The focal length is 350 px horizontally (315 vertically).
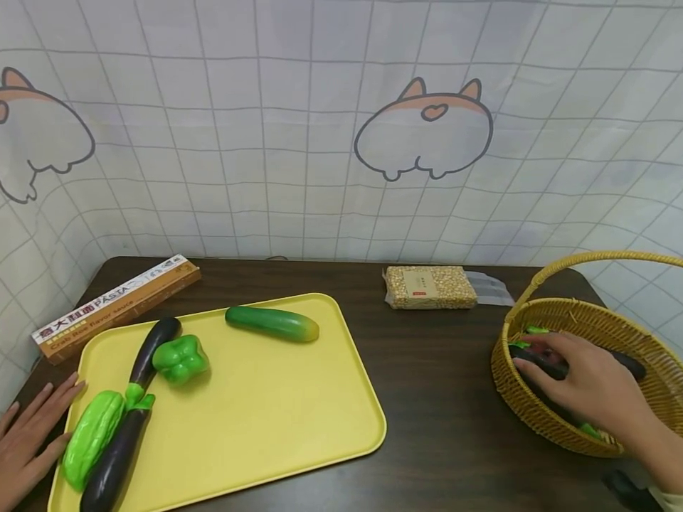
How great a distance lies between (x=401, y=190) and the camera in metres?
0.635

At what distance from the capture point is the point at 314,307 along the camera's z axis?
24.90 inches

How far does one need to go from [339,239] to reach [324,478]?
45.5cm

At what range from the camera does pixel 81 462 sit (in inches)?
16.25

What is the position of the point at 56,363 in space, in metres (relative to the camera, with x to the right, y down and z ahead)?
(-0.456, 0.191, 0.536)

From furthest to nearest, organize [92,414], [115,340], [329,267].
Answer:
[329,267] → [115,340] → [92,414]

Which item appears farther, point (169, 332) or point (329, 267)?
point (329, 267)

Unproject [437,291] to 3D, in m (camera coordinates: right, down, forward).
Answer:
(0.176, 0.072, 0.669)

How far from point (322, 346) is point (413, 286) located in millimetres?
214

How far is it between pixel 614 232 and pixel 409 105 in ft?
1.625

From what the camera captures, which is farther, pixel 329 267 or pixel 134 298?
pixel 329 267

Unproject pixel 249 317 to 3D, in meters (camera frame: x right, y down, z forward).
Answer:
(-0.161, 0.119, 0.607)

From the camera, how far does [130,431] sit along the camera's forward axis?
45.5 cm

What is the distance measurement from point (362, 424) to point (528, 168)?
51.5 cm

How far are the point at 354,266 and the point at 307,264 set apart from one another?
103 mm

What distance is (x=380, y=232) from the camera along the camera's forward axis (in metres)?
0.720

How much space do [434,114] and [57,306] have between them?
0.709 m

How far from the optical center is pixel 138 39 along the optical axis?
0.426m

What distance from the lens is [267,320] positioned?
0.605m

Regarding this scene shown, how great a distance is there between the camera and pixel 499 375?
56.8 centimetres

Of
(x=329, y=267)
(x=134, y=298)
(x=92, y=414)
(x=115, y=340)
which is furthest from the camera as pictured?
(x=329, y=267)

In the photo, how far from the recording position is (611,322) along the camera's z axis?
2.000ft
